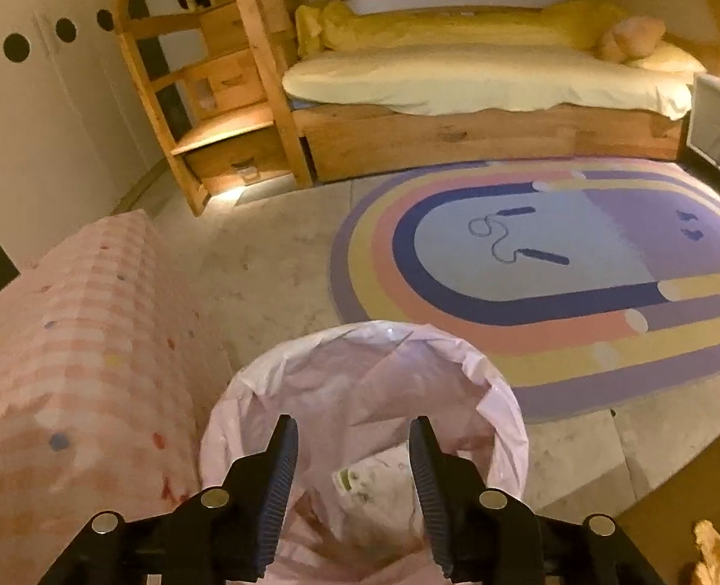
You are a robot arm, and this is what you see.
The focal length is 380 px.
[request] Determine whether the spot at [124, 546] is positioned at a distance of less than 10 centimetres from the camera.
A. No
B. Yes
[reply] B. Yes
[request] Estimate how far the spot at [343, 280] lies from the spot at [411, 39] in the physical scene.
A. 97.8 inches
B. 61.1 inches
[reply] B. 61.1 inches
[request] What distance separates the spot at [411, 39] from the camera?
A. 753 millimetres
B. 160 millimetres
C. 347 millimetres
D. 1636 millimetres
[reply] D. 1636 millimetres
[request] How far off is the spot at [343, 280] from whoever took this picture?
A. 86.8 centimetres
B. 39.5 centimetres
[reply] A. 86.8 centimetres
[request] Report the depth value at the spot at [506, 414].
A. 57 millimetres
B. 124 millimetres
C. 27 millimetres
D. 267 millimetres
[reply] D. 267 millimetres
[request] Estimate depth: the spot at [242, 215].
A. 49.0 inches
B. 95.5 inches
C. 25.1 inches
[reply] A. 49.0 inches
